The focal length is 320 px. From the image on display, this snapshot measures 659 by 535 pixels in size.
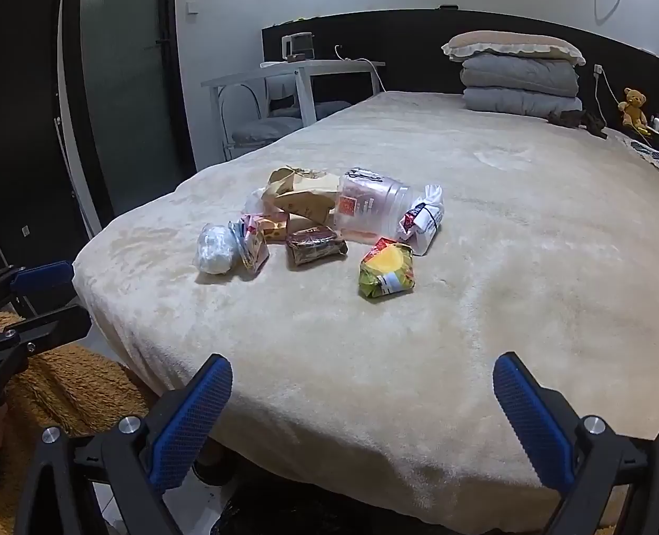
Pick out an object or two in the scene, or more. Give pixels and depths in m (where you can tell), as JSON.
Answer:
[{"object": "tan shaggy rug", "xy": [63, 383]}, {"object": "yellow-green packet", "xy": [387, 271], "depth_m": 0.281}]

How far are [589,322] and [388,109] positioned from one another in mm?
1192

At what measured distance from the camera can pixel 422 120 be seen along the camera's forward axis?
93.0 cm

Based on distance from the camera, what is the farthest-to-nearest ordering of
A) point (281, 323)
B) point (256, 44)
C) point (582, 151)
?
1. point (256, 44)
2. point (582, 151)
3. point (281, 323)

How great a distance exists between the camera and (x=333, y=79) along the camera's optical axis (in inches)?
75.37

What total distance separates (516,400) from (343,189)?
285mm

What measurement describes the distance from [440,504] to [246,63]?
2.407 metres

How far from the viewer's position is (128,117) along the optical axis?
50.11 inches

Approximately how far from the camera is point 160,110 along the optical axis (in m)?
1.431

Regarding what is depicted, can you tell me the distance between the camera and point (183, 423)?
0.076 meters

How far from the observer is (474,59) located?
3.763ft

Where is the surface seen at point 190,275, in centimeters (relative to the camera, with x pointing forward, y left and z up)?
(33.7, 15.5, -0.8)

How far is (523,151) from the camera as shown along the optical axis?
0.590m

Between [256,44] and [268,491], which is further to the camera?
[256,44]

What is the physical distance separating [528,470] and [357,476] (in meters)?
0.130

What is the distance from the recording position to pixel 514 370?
0.090 metres

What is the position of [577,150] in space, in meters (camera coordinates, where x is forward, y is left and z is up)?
(0.634, -0.655, 0.322)

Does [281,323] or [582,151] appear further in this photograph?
[582,151]
